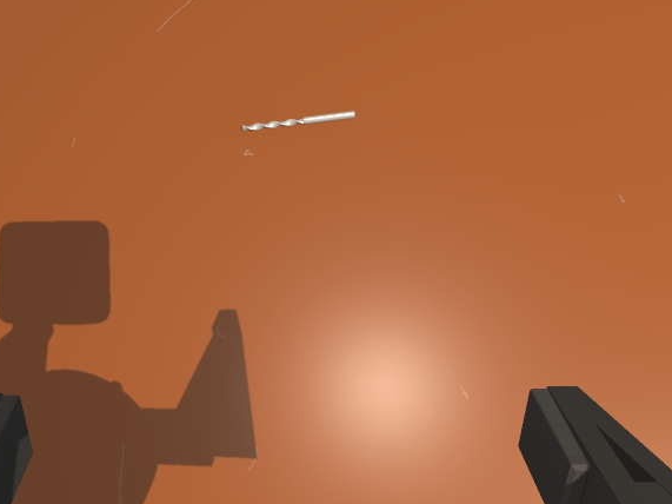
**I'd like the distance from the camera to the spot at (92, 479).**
about 27.4 cm

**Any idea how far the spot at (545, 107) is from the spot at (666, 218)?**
about 6.8 cm

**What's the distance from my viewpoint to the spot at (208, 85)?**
about 33.2 cm

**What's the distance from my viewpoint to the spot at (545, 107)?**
about 30.7 cm

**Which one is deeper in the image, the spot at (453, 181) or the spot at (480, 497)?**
the spot at (453, 181)

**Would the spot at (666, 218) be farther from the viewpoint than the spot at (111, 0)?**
no

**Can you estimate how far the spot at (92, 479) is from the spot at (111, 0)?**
about 24.6 cm

